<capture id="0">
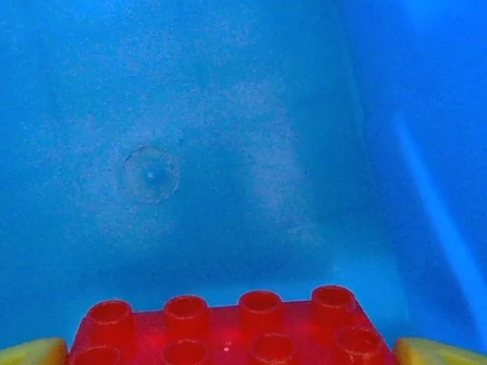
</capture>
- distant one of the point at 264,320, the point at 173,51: the point at 173,51
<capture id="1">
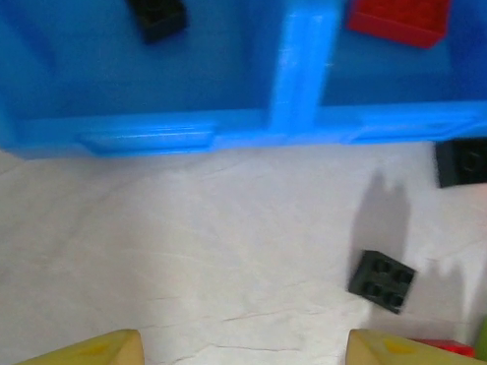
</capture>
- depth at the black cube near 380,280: 243 mm
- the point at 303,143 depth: 232 mm
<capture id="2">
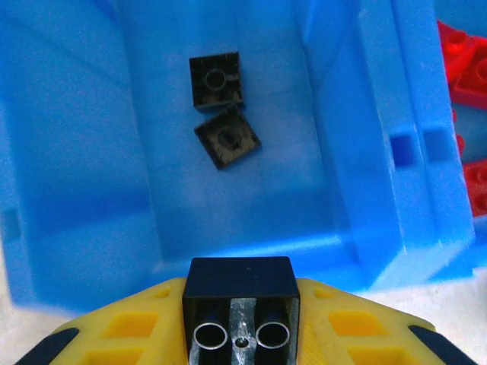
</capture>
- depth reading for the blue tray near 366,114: 103 mm
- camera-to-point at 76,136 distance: 152 mm
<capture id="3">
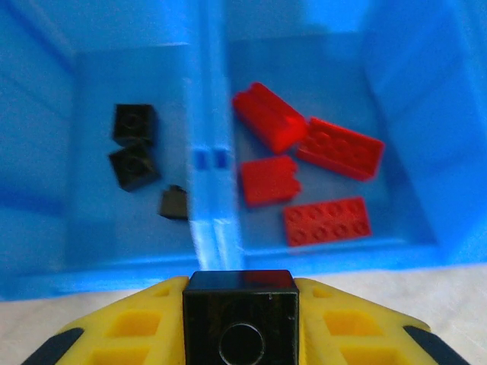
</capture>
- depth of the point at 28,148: 221 mm
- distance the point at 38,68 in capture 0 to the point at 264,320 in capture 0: 93 mm
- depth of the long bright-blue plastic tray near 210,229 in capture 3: 149 mm
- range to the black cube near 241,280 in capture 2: 82 mm
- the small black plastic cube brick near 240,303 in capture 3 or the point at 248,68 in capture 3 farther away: the point at 248,68 in capture 3
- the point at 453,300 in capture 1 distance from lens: 266 mm
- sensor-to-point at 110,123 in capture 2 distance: 185 mm
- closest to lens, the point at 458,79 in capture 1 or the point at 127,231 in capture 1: the point at 127,231 in capture 1
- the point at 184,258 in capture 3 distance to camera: 245 mm
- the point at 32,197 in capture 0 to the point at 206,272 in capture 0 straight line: 54 mm
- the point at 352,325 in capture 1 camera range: 256 mm
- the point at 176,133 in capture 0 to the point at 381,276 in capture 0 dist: 73 mm
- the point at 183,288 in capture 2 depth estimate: 83 mm
